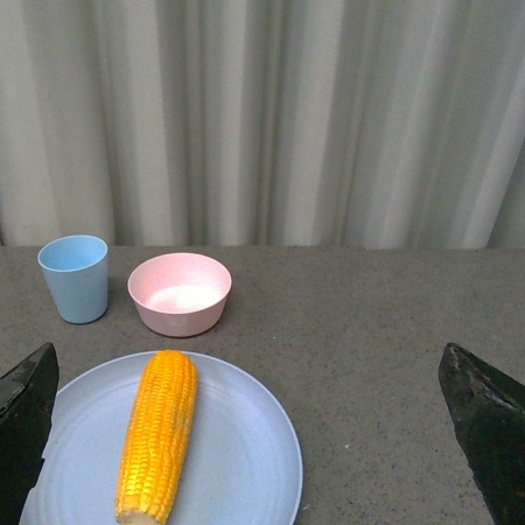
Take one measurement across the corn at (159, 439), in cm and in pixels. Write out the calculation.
Physical size ≈ 4.8 cm
Endpoints: (128, 433), (187, 445)
Size in pixels = √((187 - 128)² + (445 - 433)²) = 60 px
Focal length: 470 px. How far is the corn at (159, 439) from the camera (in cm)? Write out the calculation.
Distance from the camera = focal length × physical size / size in pixels = 470 × 4.8 / 60 = 37.6 cm
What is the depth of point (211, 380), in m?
0.45
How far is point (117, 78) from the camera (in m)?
0.61
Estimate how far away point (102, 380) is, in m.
0.44
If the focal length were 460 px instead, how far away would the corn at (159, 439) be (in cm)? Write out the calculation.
Distance from the camera = focal length × physical size / size in pixels = 460 × 4.8 / 60 = 36.8 cm
